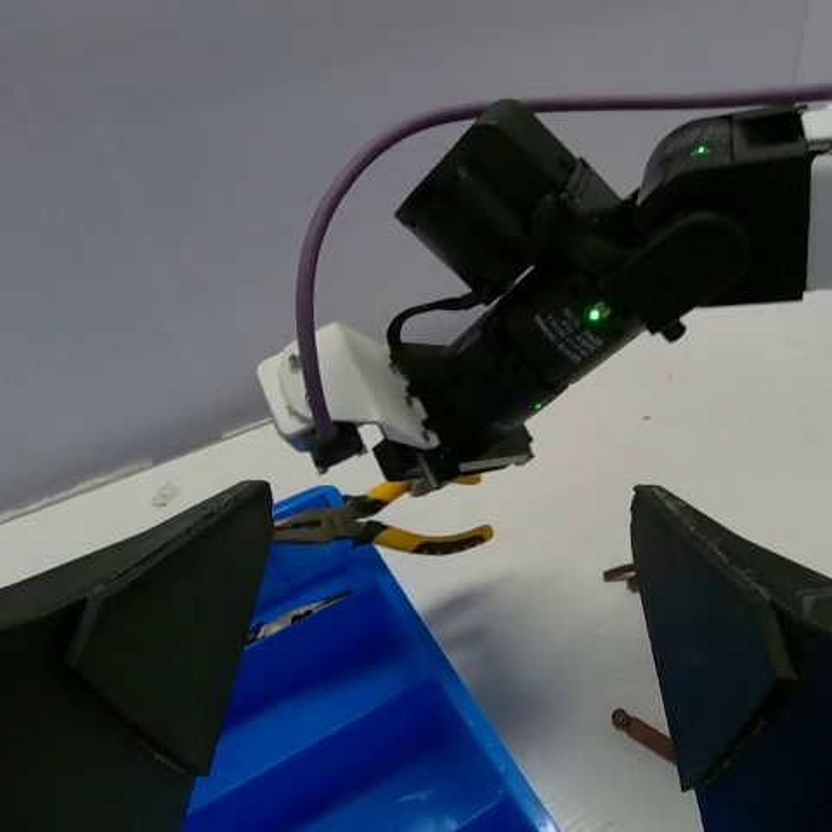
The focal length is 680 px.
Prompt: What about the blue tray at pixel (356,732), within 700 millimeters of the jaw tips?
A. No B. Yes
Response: B

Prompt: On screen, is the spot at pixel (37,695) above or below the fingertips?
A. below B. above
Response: A

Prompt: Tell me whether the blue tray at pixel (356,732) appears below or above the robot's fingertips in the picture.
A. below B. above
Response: A

